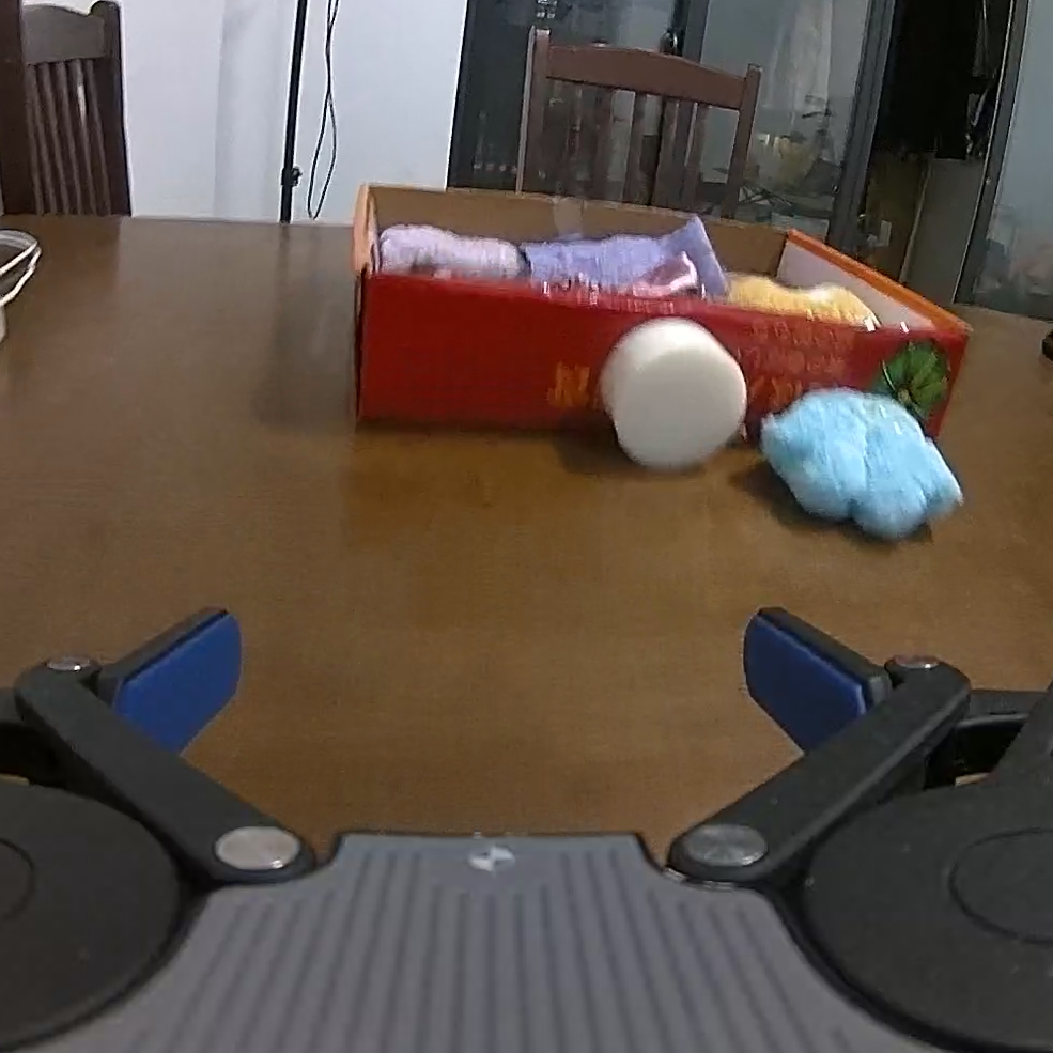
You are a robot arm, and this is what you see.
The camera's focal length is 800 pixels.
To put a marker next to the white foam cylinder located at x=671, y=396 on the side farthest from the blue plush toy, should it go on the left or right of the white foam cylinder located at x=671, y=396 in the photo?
Left.

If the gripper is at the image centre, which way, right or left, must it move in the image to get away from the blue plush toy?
Left.

